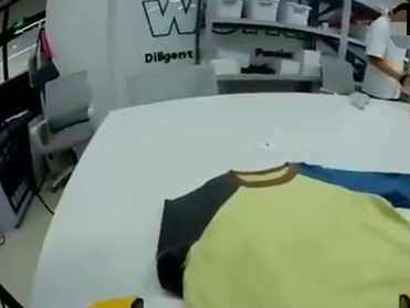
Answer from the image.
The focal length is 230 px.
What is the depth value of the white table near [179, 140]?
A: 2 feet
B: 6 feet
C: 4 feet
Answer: A
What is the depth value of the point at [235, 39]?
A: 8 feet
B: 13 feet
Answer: A
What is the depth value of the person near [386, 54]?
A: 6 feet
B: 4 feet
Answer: B
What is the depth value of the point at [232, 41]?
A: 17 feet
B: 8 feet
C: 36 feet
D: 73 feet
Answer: B
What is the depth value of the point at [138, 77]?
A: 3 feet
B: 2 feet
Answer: A
